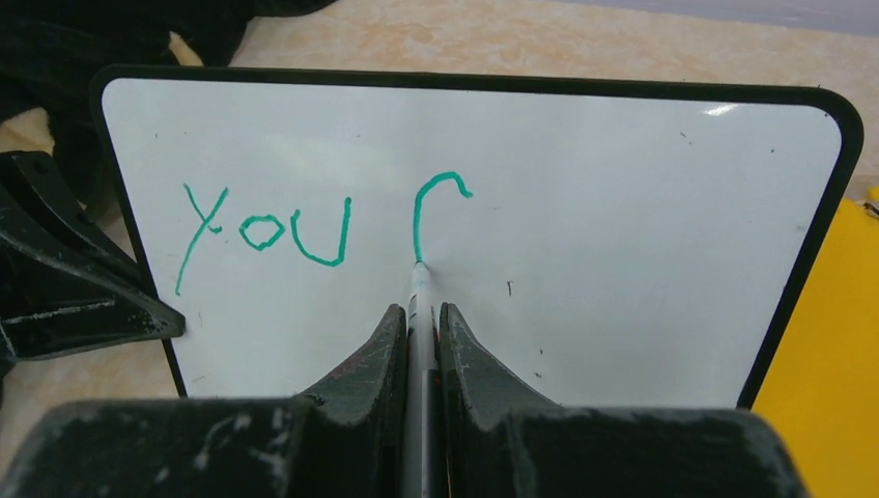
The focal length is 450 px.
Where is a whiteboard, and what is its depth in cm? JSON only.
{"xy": [624, 199], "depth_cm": 16.9}
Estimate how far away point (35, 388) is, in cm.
32.1
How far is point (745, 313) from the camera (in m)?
0.18
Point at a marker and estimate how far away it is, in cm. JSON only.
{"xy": [416, 467], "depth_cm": 8.0}
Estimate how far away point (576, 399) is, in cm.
21.4
